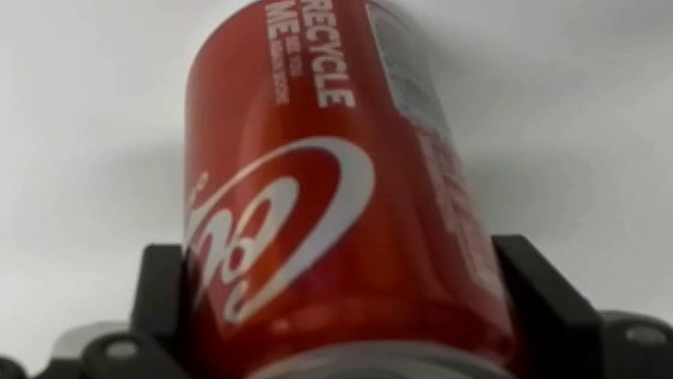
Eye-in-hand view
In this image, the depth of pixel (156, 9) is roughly 7.8 inches.
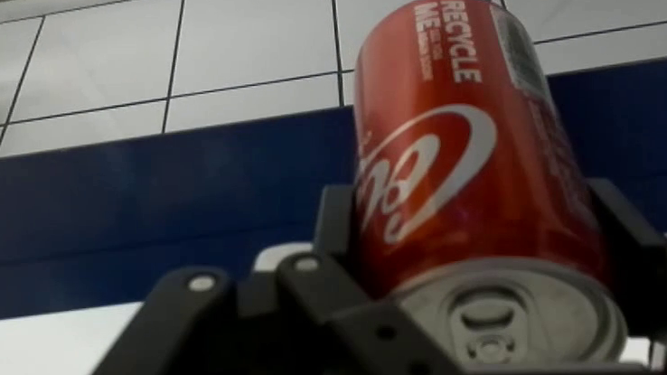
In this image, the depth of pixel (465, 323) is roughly 5.1 inches.
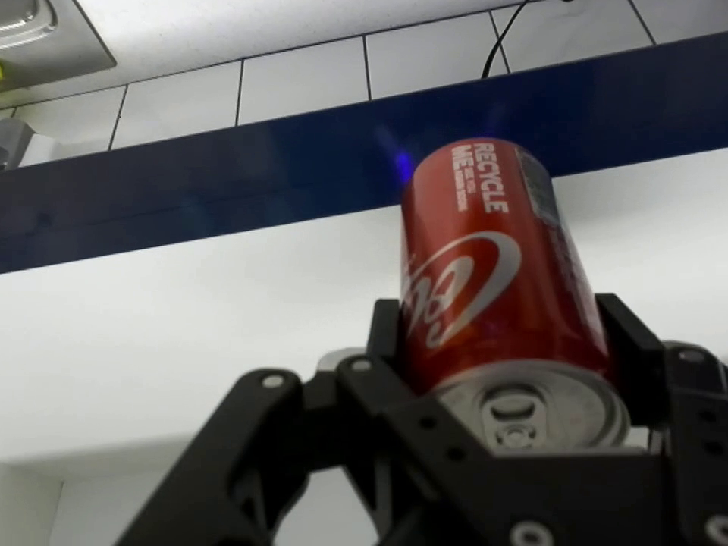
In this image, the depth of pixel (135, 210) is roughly 10.9 inches.
